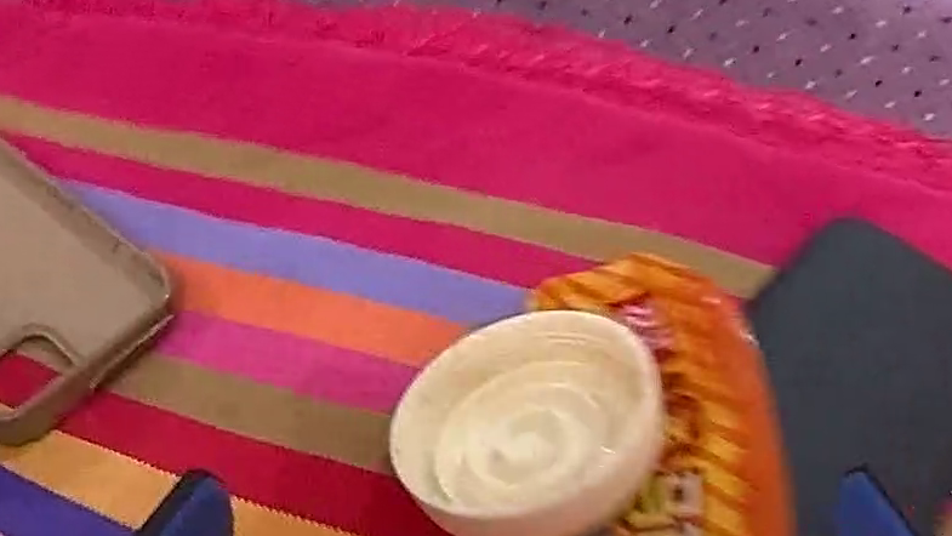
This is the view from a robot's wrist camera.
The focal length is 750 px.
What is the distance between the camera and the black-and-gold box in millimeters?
I don't see any black-and-gold box in this image.

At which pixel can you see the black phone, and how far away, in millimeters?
(879, 376), 191 millimeters

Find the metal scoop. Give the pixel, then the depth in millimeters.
I can't answer that: there isn't a metal scoop in the photo.

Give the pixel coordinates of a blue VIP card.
No blue VIP card in view, so I can't say.

